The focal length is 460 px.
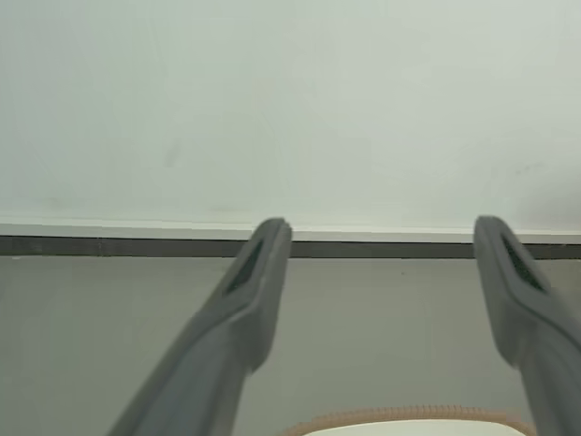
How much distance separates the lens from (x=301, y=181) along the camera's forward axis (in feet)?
2.417

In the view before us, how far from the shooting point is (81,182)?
0.732 m

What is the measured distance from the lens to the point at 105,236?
77.5cm

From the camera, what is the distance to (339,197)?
0.759m

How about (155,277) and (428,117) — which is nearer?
(428,117)

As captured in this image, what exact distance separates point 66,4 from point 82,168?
0.234 meters

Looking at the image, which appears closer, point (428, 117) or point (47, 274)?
point (428, 117)

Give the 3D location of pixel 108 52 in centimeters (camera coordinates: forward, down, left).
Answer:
(61.1, -21.0, 22.7)

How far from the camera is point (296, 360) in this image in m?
0.672

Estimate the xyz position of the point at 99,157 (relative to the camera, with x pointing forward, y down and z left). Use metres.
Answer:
(0.706, -0.088, 0.270)

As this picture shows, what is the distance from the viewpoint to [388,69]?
0.622 meters

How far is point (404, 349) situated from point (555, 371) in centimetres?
66.4

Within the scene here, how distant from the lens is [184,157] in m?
0.708

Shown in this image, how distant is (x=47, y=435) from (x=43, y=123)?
0.394 metres

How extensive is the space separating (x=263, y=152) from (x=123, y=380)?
0.359 meters

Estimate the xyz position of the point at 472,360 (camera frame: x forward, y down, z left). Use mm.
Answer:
(675, 221, -280)

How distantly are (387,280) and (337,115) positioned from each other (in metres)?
0.315

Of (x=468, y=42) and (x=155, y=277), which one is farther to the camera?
(x=155, y=277)

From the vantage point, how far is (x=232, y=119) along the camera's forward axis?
669 millimetres

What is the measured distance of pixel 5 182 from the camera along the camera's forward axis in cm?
73.0

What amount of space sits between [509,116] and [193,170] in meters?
0.497
